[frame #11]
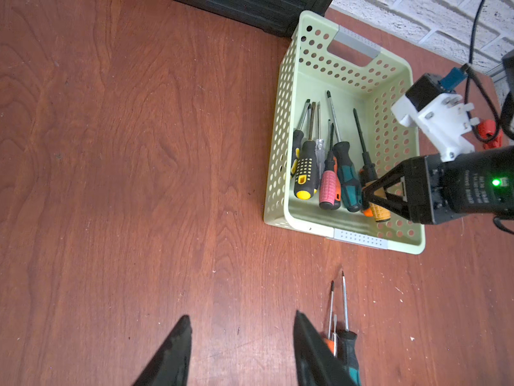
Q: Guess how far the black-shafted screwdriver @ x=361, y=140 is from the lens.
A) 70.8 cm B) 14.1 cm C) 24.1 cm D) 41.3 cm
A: D
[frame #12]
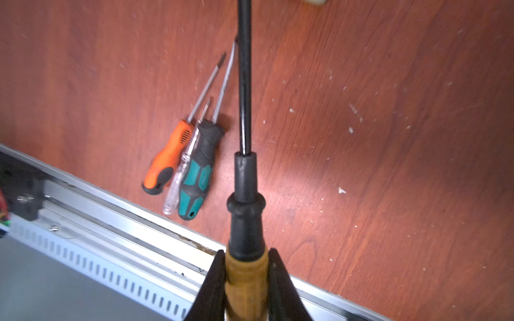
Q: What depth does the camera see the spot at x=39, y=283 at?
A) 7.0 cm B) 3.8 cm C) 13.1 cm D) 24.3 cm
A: D
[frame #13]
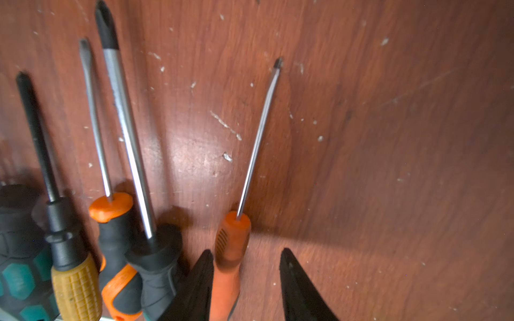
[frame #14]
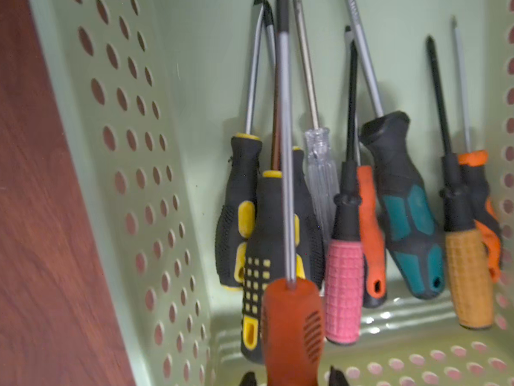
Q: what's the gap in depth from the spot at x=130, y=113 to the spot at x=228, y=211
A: 2.8 cm
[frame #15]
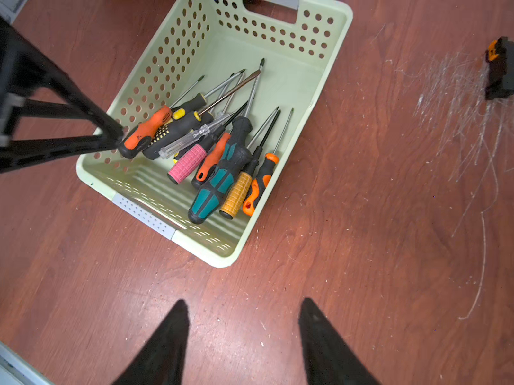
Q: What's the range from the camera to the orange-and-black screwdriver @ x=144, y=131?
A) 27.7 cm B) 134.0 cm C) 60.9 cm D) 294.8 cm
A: A
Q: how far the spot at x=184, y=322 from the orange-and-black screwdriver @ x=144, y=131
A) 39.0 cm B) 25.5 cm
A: B
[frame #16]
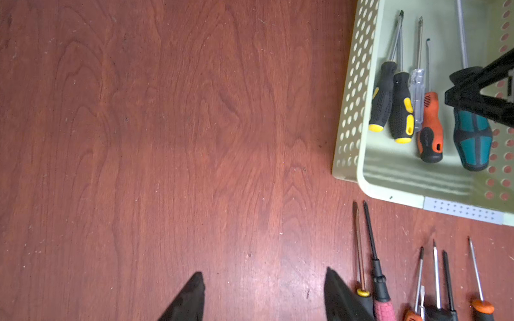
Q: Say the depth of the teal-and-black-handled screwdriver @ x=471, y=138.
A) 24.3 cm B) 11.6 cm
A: A
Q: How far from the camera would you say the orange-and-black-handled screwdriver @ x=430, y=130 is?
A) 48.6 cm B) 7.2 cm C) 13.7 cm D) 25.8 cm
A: D
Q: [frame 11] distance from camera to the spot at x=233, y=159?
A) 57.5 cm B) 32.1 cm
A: B
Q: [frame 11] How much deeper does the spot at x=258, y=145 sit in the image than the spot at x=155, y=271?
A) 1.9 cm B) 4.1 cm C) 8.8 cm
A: C
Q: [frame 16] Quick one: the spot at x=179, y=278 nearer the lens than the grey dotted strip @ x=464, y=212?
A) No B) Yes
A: A
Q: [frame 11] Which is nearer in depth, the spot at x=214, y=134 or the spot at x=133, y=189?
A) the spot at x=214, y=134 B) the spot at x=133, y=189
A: B
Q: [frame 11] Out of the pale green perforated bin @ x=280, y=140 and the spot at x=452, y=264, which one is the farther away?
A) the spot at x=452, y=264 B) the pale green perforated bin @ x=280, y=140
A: A
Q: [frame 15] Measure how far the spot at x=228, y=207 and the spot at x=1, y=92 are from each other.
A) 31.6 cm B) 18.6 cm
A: B
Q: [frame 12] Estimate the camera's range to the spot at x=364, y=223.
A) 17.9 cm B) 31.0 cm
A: A
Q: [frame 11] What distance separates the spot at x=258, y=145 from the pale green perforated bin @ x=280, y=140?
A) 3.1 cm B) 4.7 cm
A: B
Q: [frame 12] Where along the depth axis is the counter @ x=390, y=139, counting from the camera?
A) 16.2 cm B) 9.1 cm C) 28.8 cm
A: A
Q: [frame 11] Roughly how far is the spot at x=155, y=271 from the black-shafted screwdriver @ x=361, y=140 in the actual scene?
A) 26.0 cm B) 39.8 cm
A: B
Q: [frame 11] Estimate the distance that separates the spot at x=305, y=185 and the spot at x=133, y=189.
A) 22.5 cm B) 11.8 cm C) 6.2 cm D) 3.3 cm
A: A
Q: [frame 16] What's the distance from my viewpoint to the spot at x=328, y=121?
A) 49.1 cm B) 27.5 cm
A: B
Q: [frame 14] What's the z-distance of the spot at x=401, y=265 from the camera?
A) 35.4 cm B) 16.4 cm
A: B
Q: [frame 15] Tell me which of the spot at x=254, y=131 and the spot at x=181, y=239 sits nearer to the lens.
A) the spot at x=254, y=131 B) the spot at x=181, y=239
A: B
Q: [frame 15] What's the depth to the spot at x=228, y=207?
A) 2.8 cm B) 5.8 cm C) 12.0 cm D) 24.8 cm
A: D
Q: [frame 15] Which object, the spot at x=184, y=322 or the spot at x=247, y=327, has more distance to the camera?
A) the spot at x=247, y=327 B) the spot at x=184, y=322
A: A
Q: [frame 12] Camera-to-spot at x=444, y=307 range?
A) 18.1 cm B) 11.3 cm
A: A
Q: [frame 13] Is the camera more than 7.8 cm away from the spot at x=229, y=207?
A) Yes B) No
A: A
